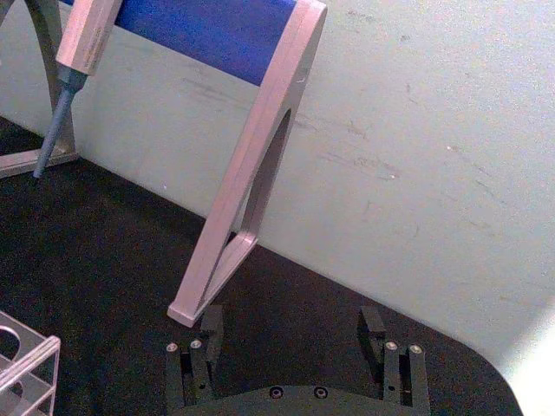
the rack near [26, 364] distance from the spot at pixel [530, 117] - 43.5 cm
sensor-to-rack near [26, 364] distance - 15.5 cm
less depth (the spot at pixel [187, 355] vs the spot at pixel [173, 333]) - the spot at pixel [187, 355]
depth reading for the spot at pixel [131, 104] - 44.7 cm
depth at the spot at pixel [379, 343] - 14.3 cm
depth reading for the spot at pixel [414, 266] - 41.0 cm
